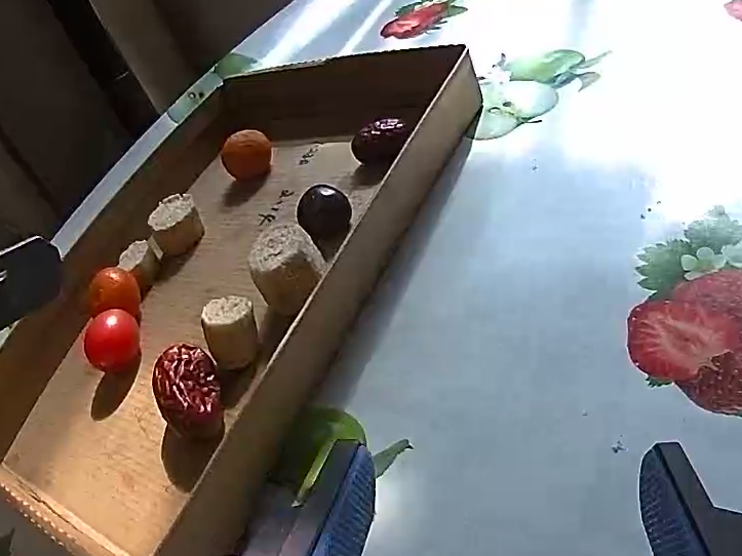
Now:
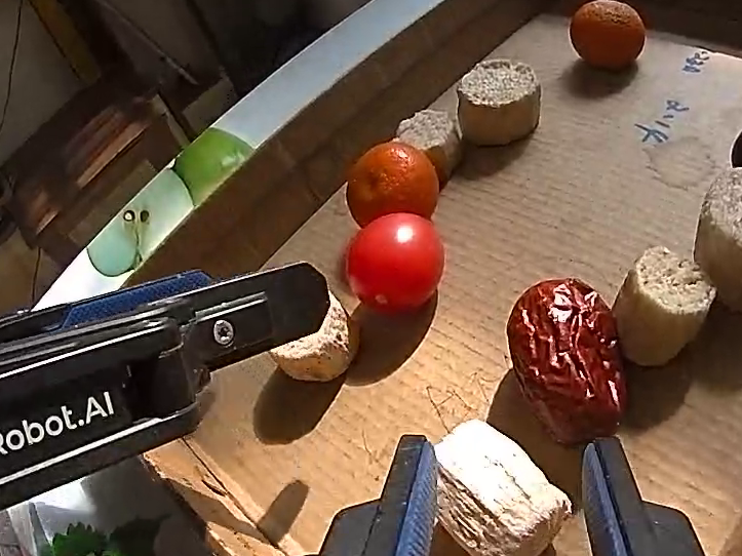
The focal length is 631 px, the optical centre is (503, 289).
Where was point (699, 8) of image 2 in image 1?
[320, 111]
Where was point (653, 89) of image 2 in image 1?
[277, 185]
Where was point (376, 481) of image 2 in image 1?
[111, 469]
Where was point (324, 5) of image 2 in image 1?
hidden
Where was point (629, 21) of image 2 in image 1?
[254, 142]
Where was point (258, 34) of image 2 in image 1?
hidden
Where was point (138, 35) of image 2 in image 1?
out of view
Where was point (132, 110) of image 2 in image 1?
out of view
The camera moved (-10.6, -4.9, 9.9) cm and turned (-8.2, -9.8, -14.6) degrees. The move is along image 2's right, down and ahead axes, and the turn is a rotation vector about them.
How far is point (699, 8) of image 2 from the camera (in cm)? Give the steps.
Same point in image 1: (320, 111)
Lens distortion: too large to triangulate
Depth by eye ≈ 26.6 cm
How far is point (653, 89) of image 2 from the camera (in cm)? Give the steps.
Same point in image 1: (277, 185)
Lens distortion: too large to triangulate
Depth by eye ≈ 24.0 cm
